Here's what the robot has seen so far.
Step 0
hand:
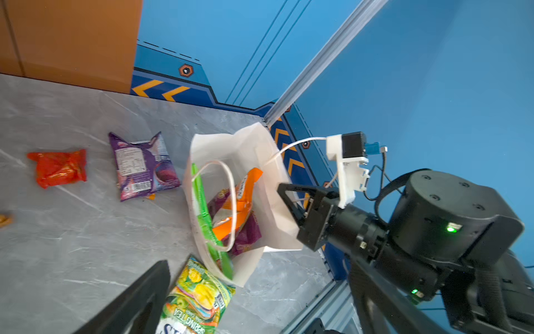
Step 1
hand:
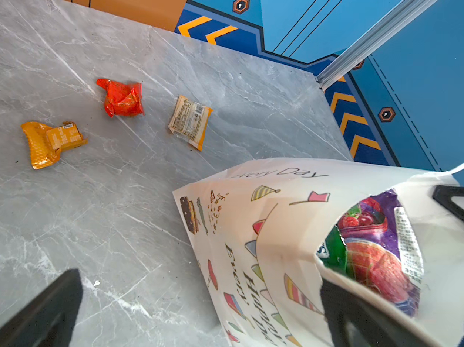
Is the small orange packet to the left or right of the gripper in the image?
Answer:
left
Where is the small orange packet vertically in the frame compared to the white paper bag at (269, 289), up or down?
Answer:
up
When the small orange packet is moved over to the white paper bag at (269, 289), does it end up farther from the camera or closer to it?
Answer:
closer
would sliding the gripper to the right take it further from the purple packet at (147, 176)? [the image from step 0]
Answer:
Yes
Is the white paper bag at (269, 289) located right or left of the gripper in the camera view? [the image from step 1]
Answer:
right
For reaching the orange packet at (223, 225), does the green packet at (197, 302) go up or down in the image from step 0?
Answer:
up
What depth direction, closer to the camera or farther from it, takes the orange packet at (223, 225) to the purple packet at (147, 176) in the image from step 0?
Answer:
farther
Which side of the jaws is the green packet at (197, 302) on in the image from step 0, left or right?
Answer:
left
